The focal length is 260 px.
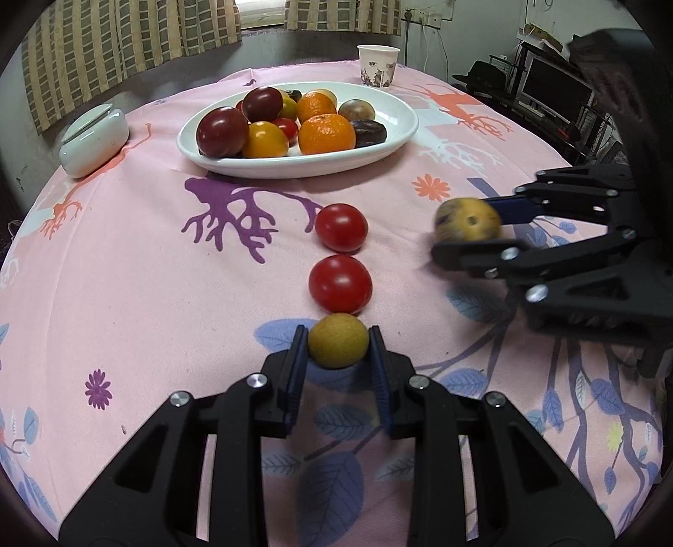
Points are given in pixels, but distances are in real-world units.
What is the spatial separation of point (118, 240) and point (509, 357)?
0.964 feet

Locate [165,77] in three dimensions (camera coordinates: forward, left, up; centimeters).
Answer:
(60.1, 63.7, 70.6)

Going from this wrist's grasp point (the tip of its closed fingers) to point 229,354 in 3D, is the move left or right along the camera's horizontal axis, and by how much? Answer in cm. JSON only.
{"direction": "left", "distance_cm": 5.4}

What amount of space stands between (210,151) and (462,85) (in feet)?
4.746

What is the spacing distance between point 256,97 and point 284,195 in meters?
0.110

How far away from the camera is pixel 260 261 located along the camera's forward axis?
6.00 inches

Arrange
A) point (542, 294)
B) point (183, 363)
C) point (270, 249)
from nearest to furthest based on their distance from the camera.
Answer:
point (542, 294), point (183, 363), point (270, 249)

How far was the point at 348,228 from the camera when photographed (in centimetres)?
14.5

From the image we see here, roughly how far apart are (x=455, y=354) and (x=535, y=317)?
58 mm

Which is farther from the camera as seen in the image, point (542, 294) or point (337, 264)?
point (337, 264)

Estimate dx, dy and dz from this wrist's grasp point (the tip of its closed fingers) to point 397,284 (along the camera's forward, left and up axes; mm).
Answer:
(15, -35, 25)

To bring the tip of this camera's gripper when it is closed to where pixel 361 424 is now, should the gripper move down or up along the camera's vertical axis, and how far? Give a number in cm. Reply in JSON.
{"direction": "down", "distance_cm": 3.6}

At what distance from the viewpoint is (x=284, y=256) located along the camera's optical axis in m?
0.155

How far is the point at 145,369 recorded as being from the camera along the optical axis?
106mm

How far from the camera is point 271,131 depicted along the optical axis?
180 millimetres

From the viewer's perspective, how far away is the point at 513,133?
11.43 inches

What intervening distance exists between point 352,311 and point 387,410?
0.058 metres

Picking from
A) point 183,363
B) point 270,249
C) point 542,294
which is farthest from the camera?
point 270,249

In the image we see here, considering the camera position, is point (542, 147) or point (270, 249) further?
point (542, 147)

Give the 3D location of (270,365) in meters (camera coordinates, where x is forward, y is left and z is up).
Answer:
(0.094, 0.026, -0.038)

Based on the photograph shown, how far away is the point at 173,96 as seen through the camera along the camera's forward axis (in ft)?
1.311

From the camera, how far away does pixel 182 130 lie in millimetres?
209

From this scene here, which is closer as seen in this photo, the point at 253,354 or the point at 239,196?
the point at 253,354

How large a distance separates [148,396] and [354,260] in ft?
0.440

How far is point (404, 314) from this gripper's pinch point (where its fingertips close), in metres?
0.038

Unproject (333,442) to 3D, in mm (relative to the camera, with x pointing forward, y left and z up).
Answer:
(96, 1, -78)

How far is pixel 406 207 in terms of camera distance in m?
0.185
